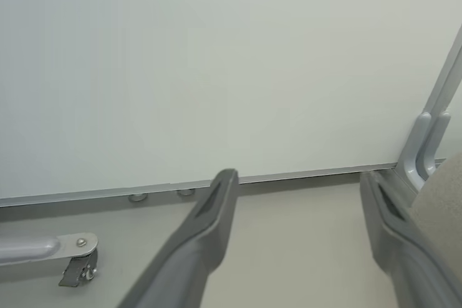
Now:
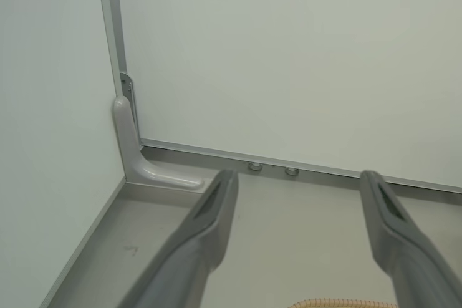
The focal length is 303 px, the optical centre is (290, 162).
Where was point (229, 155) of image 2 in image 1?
[99, 194]
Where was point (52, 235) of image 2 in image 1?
out of view
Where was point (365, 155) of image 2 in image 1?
[260, 156]
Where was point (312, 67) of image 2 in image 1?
[164, 69]
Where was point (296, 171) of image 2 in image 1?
[191, 191]
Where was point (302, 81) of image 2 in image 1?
[158, 89]
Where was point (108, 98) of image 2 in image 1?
out of view
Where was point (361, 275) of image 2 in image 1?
[280, 294]
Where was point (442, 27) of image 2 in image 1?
[306, 0]
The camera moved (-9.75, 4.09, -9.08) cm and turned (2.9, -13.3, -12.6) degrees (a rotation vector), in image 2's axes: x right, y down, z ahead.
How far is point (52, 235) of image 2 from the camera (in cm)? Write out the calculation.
In image 1: out of view, so can't triangulate
Estimated depth ~ 40.2 cm
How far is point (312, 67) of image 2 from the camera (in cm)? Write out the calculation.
In image 1: (164, 69)
Lens distortion: small
Without the rotation = (164, 69) rotated by (-2.9, 13.3, 12.6) degrees = (261, 74)
Parallax in x = 261 - 312 = -51 px
Pixels from centre = 261 - 290 = -29 px
Depth = (focal length * move right - pixels from centre * move ahead) / parallax = (303 * (-9.75) - (-29) * (-9.08)) / (-51) = (-2954.25 - 263.32) / (-51) = -3217.57 / (-51) = 63.1 cm
